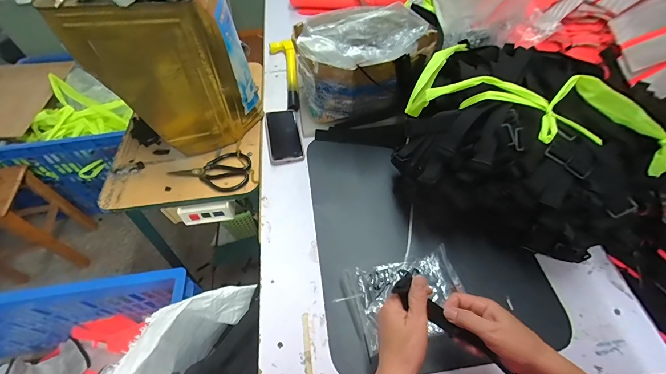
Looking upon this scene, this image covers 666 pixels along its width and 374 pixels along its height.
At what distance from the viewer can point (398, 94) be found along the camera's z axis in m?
0.668

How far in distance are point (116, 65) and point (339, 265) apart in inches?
20.37

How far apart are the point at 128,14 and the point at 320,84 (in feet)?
1.122

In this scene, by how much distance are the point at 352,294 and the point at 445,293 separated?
6.03 inches

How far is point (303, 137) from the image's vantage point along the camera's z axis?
74.5 cm

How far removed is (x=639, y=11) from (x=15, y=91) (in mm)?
2136

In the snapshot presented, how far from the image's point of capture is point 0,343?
913mm

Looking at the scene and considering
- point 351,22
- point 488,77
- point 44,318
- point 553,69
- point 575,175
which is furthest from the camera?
point 44,318

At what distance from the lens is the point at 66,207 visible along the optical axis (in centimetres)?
127.4

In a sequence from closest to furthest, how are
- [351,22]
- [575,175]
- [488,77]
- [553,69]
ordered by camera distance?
1. [575,175]
2. [488,77]
3. [553,69]
4. [351,22]

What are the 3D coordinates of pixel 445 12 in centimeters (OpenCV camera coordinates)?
(29.7, -46.3, 84.1)

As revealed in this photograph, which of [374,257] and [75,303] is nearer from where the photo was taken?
[374,257]

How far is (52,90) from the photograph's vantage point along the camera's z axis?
1262 mm

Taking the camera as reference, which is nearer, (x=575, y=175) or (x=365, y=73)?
(x=575, y=175)

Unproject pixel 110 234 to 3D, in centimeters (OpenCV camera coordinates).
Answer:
(-99.0, 21.0, 141.5)

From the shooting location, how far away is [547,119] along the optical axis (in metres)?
0.500

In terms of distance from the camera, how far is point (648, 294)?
0.831 metres

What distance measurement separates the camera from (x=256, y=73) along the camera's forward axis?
89.0cm

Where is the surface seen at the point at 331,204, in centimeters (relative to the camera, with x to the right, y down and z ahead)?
(-0.3, 3.7, 64.5)

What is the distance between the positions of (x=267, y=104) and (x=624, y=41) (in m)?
0.886

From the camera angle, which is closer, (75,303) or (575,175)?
(575,175)

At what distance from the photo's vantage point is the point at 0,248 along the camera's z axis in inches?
49.08

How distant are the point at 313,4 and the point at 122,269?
4.217 feet
